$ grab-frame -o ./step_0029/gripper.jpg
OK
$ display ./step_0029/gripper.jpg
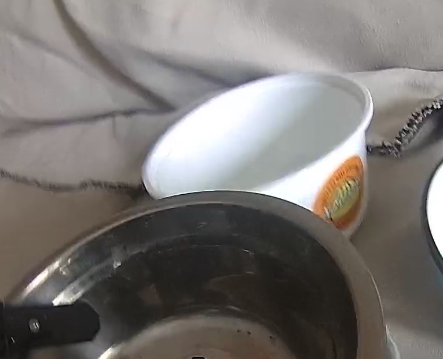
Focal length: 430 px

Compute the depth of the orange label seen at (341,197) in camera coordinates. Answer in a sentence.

I'd say 9.3 inches.

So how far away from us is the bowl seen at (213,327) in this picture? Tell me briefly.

Approximately 5.9 inches.

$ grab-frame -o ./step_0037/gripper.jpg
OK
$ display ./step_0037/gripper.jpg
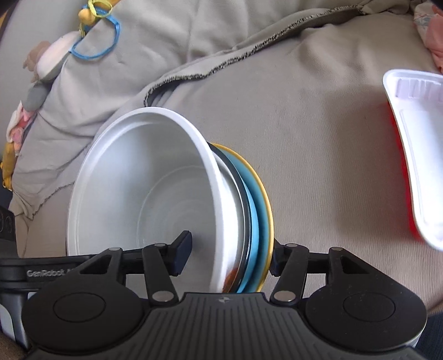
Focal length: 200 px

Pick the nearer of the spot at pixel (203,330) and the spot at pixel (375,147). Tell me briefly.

The spot at pixel (203,330), by the look of it.

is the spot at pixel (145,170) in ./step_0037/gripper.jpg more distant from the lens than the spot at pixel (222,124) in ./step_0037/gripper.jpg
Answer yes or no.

no

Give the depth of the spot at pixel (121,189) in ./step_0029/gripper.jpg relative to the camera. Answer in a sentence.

Its depth is about 17.9 inches.

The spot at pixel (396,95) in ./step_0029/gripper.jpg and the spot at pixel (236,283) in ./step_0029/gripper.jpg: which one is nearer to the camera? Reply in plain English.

The spot at pixel (236,283) in ./step_0029/gripper.jpg, by the look of it.

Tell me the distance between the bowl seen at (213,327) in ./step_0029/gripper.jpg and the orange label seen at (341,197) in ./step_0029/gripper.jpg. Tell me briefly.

Close to 4.7 inches.

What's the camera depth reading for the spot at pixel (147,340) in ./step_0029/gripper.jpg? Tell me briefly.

Around 6.2 inches.

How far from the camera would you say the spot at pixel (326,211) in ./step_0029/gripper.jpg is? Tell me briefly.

Depth: 9.2 inches.

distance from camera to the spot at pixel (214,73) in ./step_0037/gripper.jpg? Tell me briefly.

Roughly 14.2 inches from the viewpoint.

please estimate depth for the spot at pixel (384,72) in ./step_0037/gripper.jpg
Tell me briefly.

Maybe 6.8 inches.

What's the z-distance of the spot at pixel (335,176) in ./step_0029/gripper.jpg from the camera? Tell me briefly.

8.9 inches or so.

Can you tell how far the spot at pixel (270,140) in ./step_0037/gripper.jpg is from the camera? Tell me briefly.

8.6 inches, roughly.

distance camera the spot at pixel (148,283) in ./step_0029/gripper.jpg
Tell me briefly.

Maybe 6.4 inches.

